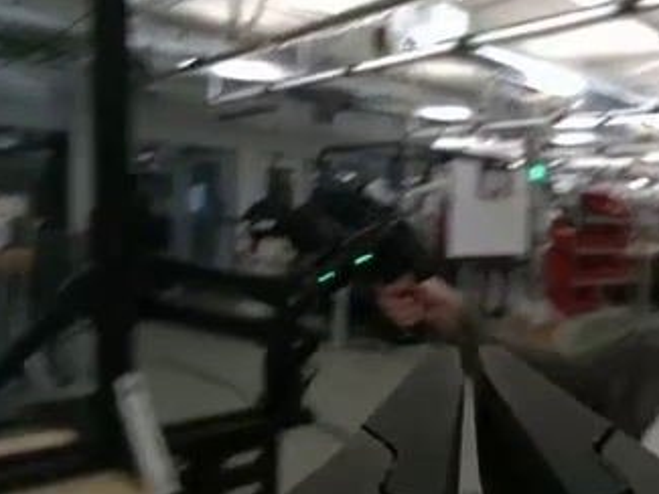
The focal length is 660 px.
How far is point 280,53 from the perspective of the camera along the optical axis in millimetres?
5447

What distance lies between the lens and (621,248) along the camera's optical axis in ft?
18.609

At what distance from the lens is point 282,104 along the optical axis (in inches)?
216.22

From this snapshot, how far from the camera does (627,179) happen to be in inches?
221.89

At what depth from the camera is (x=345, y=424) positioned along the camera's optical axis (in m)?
3.756

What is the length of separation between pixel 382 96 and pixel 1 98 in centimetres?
278.8

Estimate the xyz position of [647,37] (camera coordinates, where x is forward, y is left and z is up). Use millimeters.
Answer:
(4805, -2440, 1618)

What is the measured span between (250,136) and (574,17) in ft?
8.702

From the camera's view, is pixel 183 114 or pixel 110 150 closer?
pixel 110 150

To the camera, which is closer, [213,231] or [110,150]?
[110,150]

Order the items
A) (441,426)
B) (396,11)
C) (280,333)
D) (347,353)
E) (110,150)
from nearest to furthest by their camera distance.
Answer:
1. (441,426)
2. (110,150)
3. (280,333)
4. (396,11)
5. (347,353)

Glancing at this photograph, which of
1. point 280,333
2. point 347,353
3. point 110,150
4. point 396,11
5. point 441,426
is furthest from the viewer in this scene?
point 347,353

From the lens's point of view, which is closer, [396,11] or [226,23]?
[396,11]

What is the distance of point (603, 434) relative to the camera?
2.70 inches

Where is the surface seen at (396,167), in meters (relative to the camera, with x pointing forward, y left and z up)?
(5.613, -0.582, 0.679)

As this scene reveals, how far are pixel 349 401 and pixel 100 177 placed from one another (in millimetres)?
3535

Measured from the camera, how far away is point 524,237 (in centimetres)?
549.8

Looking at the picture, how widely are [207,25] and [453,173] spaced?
7.422 ft

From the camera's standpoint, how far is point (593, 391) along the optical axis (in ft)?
2.875

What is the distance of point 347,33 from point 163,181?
73.43 inches

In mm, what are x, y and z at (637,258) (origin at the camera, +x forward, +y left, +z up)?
(5718, -2828, -100)

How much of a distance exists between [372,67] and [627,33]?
6.597 ft

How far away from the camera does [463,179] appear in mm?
5403
